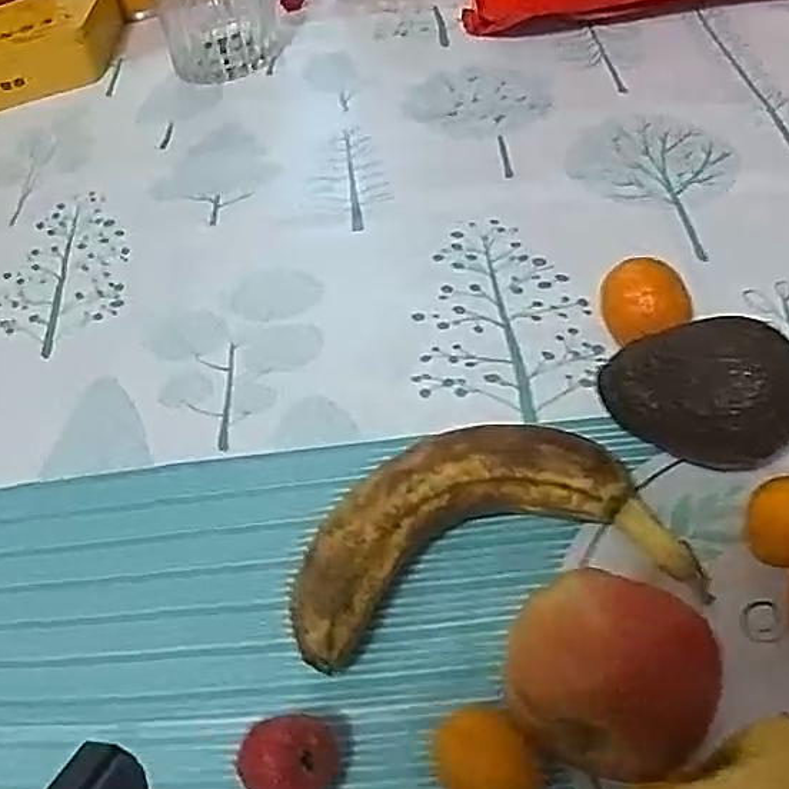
The real width of the red apple at (612, 672) is roughly 6.4 centimetres.
From where the picture was taken, the yellow box at (40, 46) is about 49.2 centimetres away.
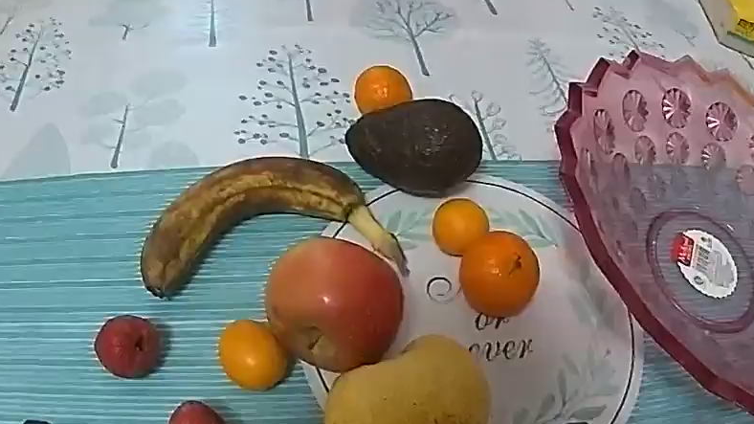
The real width of the dark avocado at (422, 144) is roughly 7.1 centimetres.
From where the picture was taken, the dark avocado at (422, 144) is about 32.2 centimetres away.
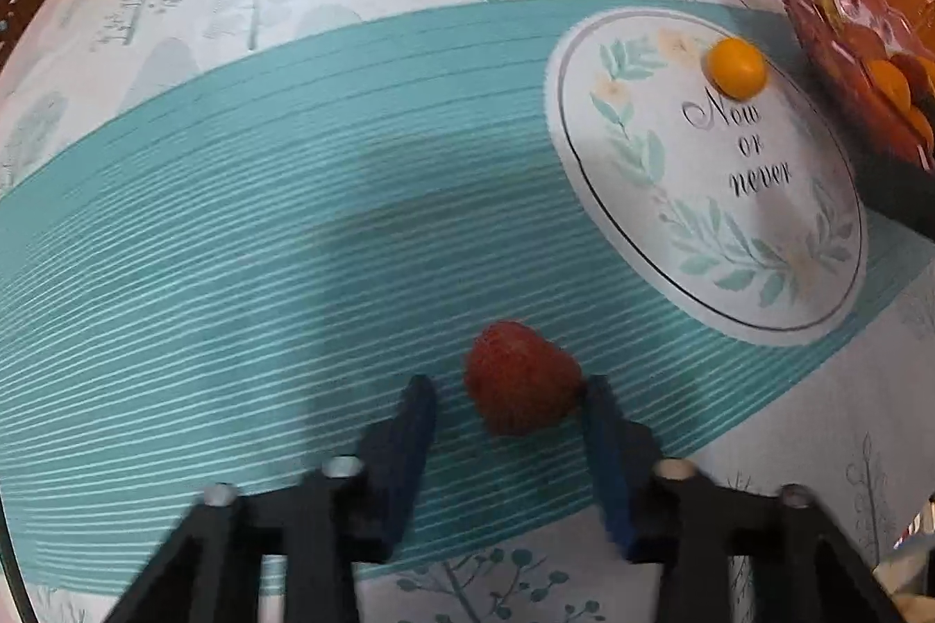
The real width of the small red wrinkled fruit at (521, 381) is roughly 2.8 centimetres.
From where the picture was taken, the small red wrinkled fruit at (521, 381) is about 10.6 centimetres away.
